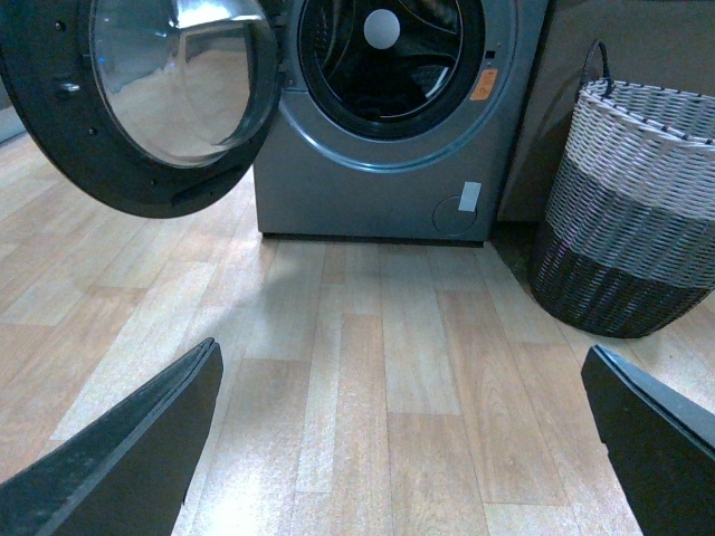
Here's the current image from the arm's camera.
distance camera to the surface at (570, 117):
0.960 meters
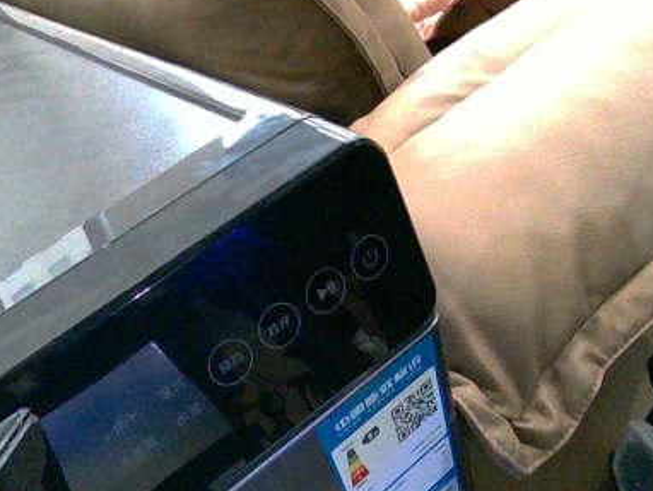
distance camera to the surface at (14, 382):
0.205 meters
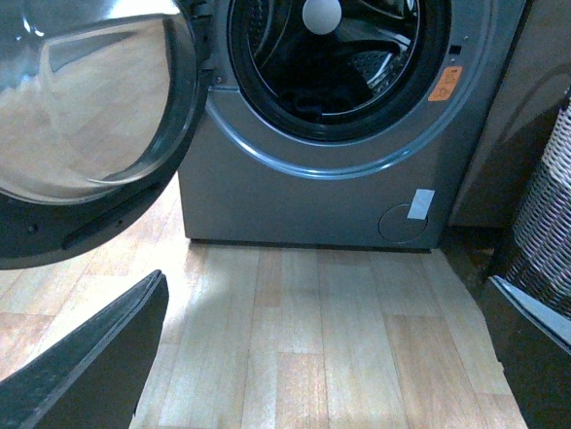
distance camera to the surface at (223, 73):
0.693 meters
